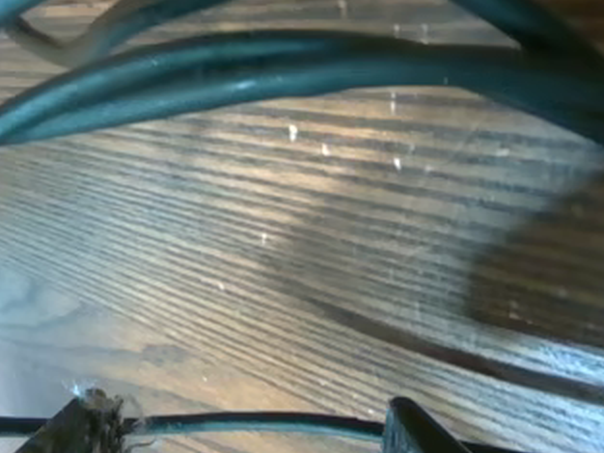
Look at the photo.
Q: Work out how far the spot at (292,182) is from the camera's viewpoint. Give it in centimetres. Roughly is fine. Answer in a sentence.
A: The spot at (292,182) sits 12 cm from the camera.
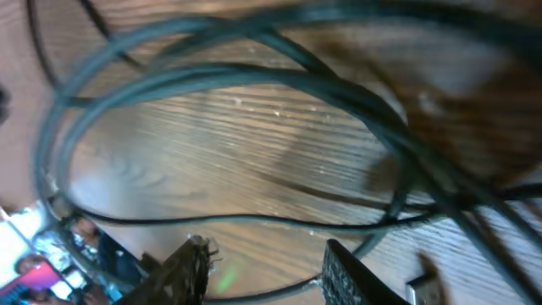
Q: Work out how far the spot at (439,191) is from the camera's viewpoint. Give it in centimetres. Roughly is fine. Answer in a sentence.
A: The spot at (439,191) sits 8 cm from the camera.
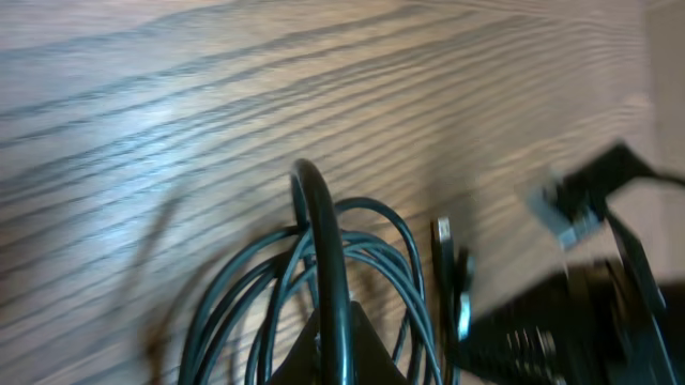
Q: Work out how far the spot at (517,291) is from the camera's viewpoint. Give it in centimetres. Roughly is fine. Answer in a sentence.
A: The spot at (517,291) sits 29 cm from the camera.
